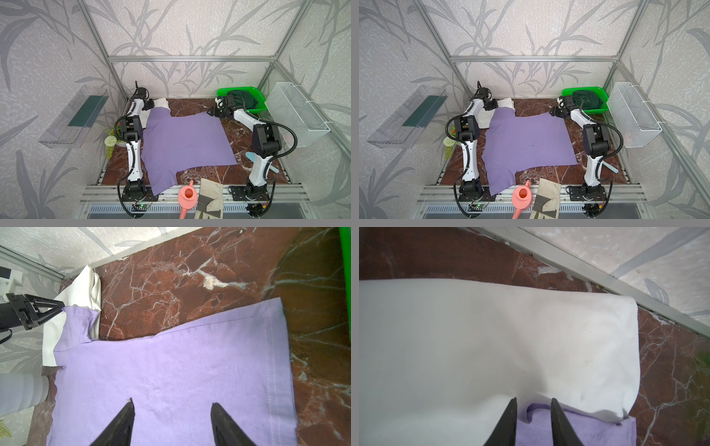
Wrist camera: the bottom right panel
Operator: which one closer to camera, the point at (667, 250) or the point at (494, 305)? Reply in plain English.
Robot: Of the point at (494, 305) and the point at (667, 250), the one nearer the lens is the point at (494, 305).
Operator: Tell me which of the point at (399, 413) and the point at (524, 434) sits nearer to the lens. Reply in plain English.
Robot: Out of the point at (399, 413) and the point at (524, 434), closest to the camera is the point at (399, 413).
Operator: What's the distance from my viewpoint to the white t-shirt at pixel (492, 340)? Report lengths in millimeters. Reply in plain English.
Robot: The depth of the white t-shirt at pixel (492, 340) is 100 mm.
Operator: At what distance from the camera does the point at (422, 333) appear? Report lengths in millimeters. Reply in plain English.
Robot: The point at (422, 333) is at a depth of 87 mm.
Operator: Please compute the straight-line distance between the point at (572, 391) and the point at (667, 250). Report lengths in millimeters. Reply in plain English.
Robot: The segment joining the point at (572, 391) and the point at (667, 250) has a length of 190 mm.
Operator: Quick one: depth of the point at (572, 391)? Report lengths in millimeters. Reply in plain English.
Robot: In camera coordinates, the point at (572, 391) has a depth of 109 mm.
